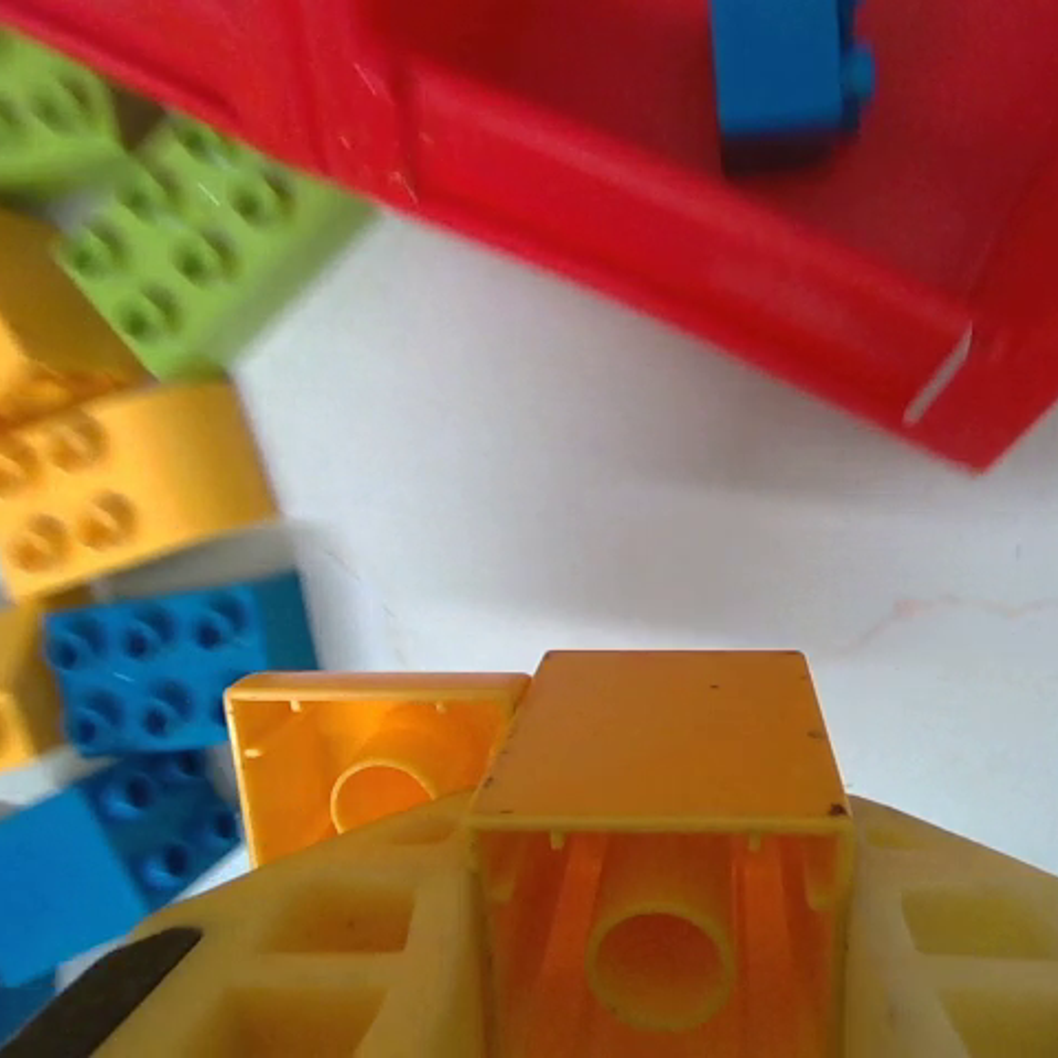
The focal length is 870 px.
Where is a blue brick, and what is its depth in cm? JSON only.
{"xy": [783, 78], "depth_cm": 13.3}
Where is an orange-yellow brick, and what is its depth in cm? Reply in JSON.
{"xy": [655, 761], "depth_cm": 7.7}
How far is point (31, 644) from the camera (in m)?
0.178
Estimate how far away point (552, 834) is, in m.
0.070
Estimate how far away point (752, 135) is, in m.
0.137
